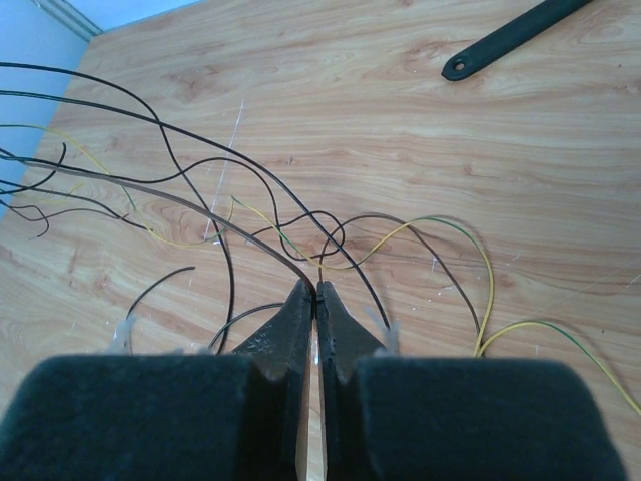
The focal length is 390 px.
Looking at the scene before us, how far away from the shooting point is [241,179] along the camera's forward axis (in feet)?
1.299

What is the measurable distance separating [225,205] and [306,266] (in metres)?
0.127

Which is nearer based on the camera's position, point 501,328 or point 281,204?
point 501,328

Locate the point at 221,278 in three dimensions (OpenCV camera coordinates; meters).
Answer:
(-0.090, 0.037, 0.364)

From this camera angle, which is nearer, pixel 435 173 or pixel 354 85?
pixel 435 173

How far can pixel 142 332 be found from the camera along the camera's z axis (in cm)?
39.5

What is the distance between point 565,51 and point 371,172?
15.8 centimetres

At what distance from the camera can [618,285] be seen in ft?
0.684

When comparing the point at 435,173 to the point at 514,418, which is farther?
the point at 435,173

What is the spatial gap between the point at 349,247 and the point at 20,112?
2.549 feet

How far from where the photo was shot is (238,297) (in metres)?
0.345

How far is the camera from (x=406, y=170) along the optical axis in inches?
11.86

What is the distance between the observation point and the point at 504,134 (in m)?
0.270

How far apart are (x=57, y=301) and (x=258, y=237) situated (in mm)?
333

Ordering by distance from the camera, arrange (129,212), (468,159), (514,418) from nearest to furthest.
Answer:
(514,418), (468,159), (129,212)

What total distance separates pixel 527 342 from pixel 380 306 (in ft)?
0.305

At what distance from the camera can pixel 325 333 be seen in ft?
0.305

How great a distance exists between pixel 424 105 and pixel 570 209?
137mm

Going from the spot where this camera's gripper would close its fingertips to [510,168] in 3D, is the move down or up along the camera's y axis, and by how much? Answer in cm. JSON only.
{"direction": "up", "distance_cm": 6.6}

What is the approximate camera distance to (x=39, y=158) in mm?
710

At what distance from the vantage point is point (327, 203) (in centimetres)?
33.0

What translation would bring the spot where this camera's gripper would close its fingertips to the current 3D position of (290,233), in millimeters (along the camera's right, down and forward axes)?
(-17, -23, 190)

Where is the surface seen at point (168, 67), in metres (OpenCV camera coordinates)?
(-0.218, -0.249, 0.565)

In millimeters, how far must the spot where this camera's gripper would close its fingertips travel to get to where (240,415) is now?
117

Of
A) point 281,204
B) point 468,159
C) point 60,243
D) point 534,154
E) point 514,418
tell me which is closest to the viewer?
point 514,418

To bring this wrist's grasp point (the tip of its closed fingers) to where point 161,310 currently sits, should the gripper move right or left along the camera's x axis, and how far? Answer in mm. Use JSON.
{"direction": "left", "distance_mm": 151}

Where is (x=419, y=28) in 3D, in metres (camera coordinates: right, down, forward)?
(0.090, -0.186, 0.343)
